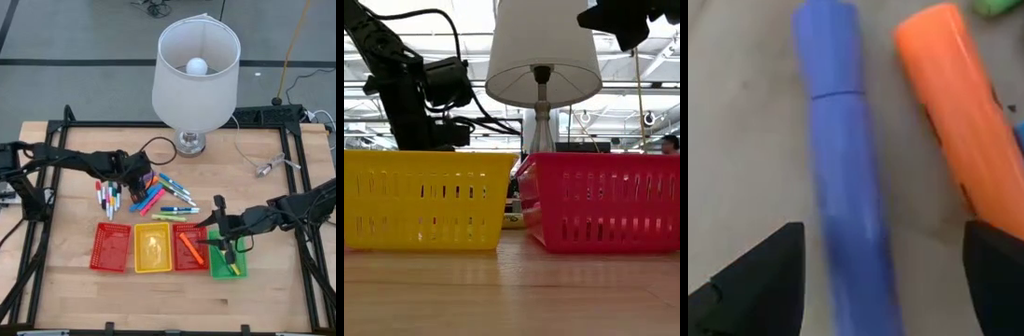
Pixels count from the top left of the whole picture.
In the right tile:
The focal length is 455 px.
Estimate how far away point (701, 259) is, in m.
0.130
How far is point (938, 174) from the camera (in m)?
0.125
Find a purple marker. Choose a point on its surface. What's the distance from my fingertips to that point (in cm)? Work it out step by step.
Where the fingertips would meet: pixel (881, 237), depth: about 11.0 cm
Purple marker: pixel (849, 225), depth: about 11.2 cm
Forward = object depth - fingertip depth = 11.2 - 11.0 = 0.2 cm
Right of the fingertips: about -0.7 cm
Down from the fingertips: about -0.3 cm
Distance = sqrt(forward^2 + right^2 + down^2) = sqrt(0.2^2 + (-0.7)^2 + (-0.3)^2) = 0.8 cm
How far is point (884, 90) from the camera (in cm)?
12.8
